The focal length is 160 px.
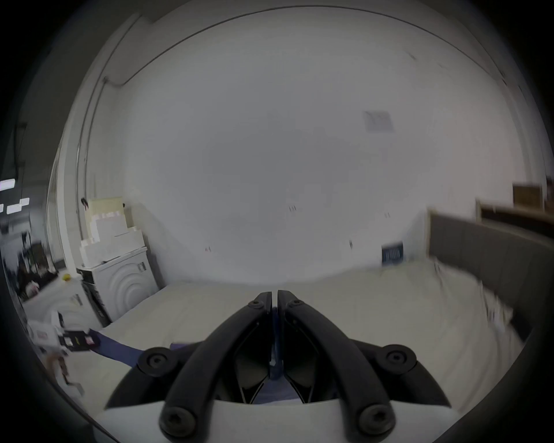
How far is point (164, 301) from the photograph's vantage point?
0.836 m

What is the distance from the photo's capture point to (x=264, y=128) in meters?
0.948

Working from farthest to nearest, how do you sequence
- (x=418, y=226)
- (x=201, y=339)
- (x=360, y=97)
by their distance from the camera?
(x=418, y=226) > (x=360, y=97) > (x=201, y=339)

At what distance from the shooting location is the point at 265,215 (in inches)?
40.47

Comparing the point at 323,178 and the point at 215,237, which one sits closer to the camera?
the point at 323,178

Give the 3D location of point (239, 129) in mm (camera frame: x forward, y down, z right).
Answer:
(970, -617, -250)

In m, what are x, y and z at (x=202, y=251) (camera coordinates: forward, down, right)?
(1.135, 0.218, -0.562)

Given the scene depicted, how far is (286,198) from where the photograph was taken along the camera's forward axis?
99.6 cm

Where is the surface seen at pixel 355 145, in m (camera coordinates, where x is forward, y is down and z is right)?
(0.887, -0.479, 0.489)

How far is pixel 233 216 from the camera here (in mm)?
1059

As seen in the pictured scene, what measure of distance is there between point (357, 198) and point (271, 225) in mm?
567

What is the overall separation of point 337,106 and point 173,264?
1742mm

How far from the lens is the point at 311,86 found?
2.809 feet

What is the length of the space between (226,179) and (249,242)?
1.470 ft

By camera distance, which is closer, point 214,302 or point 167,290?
point 214,302

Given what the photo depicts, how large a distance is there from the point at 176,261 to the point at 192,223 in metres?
0.400

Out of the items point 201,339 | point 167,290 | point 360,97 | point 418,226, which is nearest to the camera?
point 201,339

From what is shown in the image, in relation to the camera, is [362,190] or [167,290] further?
[167,290]

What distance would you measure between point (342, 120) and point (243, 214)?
2.923 feet

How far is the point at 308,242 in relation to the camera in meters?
1.013

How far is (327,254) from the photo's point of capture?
1.008m

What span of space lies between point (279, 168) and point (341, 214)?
473mm

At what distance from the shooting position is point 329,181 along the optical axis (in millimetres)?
946
